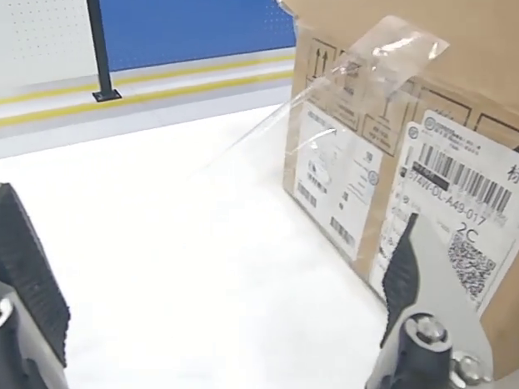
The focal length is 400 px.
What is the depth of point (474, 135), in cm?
18.8
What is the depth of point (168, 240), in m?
0.347
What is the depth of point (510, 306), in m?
0.185
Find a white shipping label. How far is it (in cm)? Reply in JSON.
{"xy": [482, 194], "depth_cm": 19.0}
